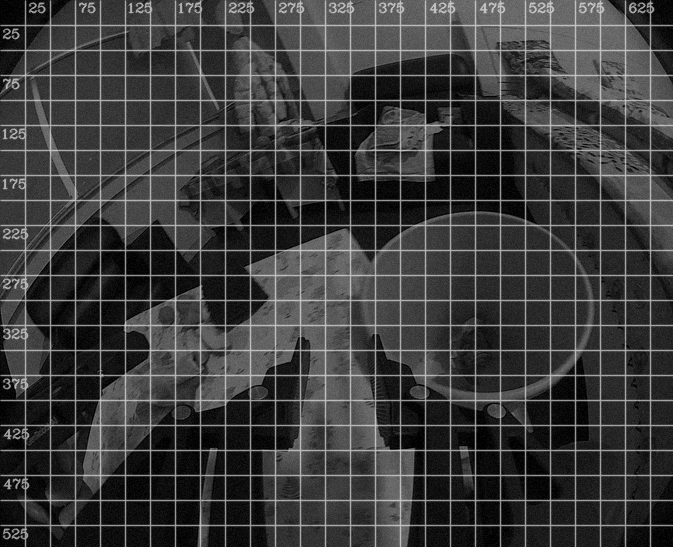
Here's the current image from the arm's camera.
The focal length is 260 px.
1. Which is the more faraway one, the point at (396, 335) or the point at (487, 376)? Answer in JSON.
{"estimate": "point at (487, 376)"}
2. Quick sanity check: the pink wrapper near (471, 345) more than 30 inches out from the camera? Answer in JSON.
{"estimate": false}
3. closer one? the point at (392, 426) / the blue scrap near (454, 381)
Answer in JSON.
{"estimate": "point at (392, 426)"}
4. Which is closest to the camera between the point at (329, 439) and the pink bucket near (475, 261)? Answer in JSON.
{"estimate": "point at (329, 439)"}
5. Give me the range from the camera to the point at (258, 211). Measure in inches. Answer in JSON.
{"estimate_in": 81}
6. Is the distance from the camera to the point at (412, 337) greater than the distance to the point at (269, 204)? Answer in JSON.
{"estimate": false}
